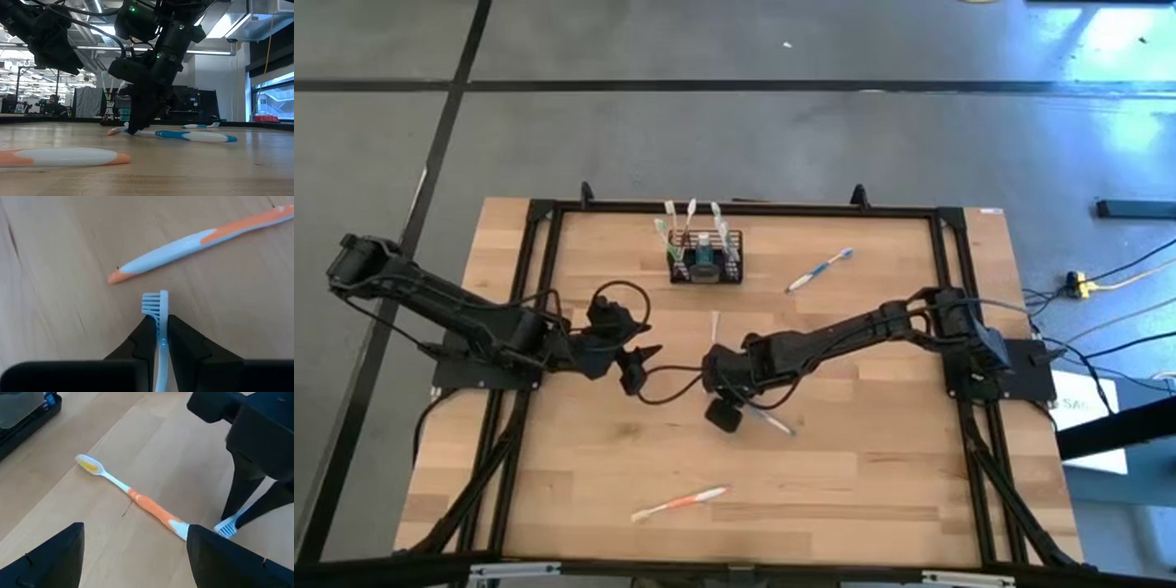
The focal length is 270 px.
1. If the gripper moves 9 centimeters in the direction it points, is it still short of the orange toothbrush at column 133, row 498, or not?
yes
